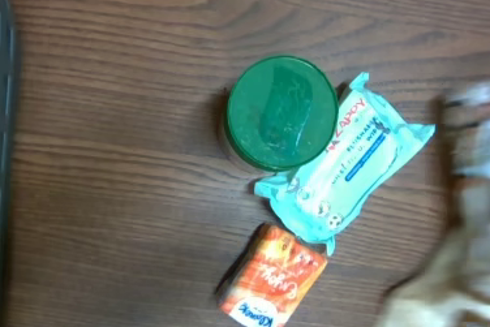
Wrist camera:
Roughly how long would you say the orange packet seen at [282, 269] is?
2.9in
Before I do anything, I need to know how wide the lid is.
2.5in
Is the orange packet seen at [282, 269] more than 1in wide, edge to edge?
yes
Roughly how far is the orange packet seen at [282, 269] from the teal wipes packet seen at [318, 192] in the actual scene?
2.4in
Estimate how far from the lens the orange packet seen at [282, 269] is.
12.2in
